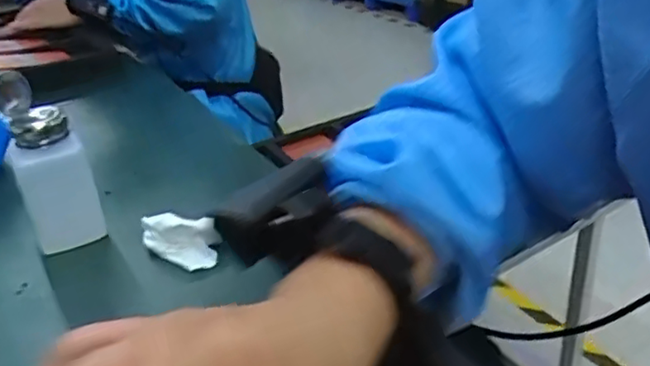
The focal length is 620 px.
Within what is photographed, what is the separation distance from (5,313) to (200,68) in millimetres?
744

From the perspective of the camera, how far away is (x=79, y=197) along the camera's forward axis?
46.5 centimetres

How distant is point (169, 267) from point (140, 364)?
23.2 centimetres

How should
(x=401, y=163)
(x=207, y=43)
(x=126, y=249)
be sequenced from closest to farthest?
(x=401, y=163)
(x=126, y=249)
(x=207, y=43)

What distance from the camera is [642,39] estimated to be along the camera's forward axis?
0.254 meters

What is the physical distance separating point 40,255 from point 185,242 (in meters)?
0.112

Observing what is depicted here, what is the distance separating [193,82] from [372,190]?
2.817ft

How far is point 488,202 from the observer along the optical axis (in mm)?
326

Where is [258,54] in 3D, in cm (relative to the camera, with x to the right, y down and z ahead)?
(-13.8, -26.5, 128.3)

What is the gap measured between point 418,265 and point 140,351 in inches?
5.31

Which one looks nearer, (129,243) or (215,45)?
(129,243)

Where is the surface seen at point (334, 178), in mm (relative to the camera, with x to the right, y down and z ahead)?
(5, -3, 333)

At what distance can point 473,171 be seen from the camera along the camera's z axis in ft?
1.089

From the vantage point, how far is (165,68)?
3.430 ft

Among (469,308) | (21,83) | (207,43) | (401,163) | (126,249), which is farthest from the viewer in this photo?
(207,43)

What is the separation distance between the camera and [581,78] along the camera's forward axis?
28.3cm

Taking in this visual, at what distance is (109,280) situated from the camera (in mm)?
445

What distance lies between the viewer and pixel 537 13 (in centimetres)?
30.7

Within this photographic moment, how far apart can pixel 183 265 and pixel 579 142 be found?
281 mm

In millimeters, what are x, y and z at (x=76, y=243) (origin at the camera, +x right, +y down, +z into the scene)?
(-194, 47, 477)

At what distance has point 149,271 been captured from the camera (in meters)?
0.448

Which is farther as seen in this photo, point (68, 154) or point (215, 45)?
point (215, 45)
